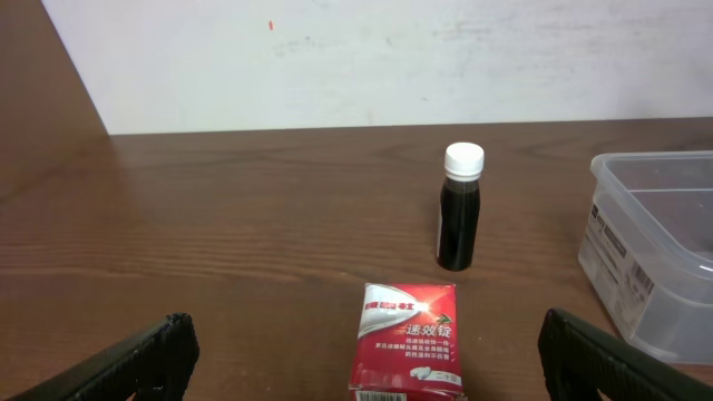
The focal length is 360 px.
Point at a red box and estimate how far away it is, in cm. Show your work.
Pixel: (407, 362)
Endpoints: (359, 342), (457, 342)
Apparent size = 457 − 359 = 98 px
Physical size ≈ 5.5 cm
Distance from the camera = focal length × physical size / apparent size = 360 × 5.5 / 98 = 20.2 cm
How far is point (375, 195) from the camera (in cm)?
43.6
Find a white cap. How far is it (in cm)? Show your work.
Pixel: (464, 154)
Endpoints: (464, 143), (464, 181)
Apparent size = 181 − 143 = 38 px
Physical size ≈ 2.9 cm
Distance from the camera = focal length × physical size / apparent size = 360 × 2.9 / 38 = 27.5 cm
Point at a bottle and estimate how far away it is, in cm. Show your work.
Pixel: (459, 193)
Endpoints: (440, 204), (479, 208)
Apparent size = √((479 − 440)² + (208 − 204)²) = 39 px
Physical size ≈ 3.1 cm
Distance from the camera = focal length × physical size / apparent size = 360 × 3.1 / 39 = 28.6 cm
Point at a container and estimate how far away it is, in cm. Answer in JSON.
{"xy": [647, 244], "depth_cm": 23.0}
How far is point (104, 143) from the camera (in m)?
0.620
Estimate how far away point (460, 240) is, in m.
0.312
